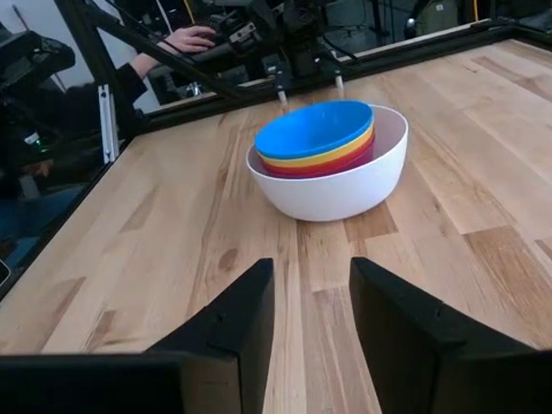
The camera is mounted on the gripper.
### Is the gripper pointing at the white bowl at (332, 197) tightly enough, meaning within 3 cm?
no

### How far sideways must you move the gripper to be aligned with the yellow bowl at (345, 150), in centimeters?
4.5 cm right

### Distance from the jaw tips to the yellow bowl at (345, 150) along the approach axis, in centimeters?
22.9 cm

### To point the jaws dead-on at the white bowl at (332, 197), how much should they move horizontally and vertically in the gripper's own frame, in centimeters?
3.3 cm right, 4.9 cm down

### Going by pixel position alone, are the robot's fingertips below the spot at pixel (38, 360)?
no

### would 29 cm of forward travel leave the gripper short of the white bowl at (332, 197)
no

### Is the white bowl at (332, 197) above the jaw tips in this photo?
yes

